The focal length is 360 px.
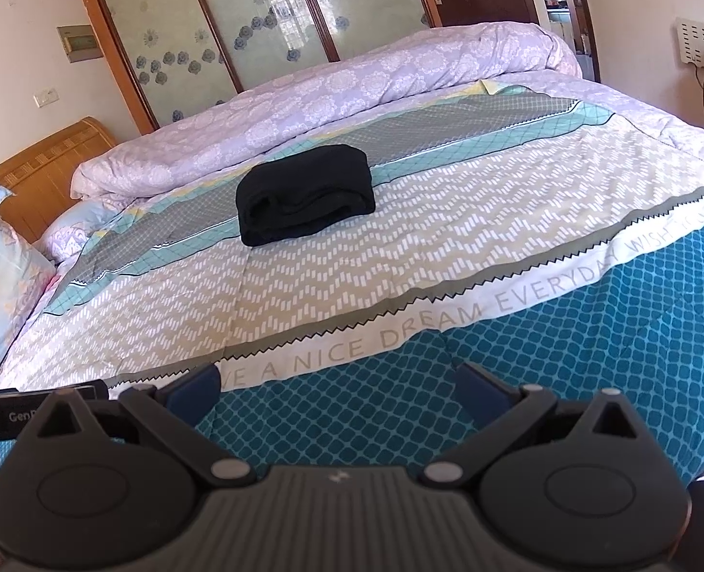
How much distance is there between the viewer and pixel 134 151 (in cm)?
119.5

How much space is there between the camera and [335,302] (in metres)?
0.357

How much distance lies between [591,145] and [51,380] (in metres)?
0.926

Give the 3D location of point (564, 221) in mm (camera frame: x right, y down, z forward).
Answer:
(232, -69, 342)

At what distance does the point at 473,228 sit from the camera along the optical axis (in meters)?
0.383

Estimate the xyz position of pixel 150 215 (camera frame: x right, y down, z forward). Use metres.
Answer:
(-0.519, -0.181, 0.822)

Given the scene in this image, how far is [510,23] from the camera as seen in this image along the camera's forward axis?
2.834ft

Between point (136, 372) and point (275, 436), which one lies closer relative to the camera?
point (275, 436)

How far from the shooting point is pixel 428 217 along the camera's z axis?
425mm

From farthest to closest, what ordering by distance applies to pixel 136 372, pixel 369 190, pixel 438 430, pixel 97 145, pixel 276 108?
pixel 97 145, pixel 276 108, pixel 369 190, pixel 136 372, pixel 438 430

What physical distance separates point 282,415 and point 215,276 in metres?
0.287

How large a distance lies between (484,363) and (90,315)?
63.7 centimetres

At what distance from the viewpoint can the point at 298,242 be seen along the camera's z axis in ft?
1.588

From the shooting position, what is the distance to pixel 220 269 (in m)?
0.498

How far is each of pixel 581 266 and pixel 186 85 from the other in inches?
96.57

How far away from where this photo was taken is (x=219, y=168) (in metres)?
1.044

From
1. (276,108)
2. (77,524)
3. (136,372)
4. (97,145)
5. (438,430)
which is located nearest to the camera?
(77,524)

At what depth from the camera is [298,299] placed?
0.378 m

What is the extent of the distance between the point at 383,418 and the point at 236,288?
0.913ft

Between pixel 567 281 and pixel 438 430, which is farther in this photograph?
pixel 567 281

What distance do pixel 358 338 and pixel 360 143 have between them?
0.535m

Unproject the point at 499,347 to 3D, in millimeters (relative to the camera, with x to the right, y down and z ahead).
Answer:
(111, 46, 253)
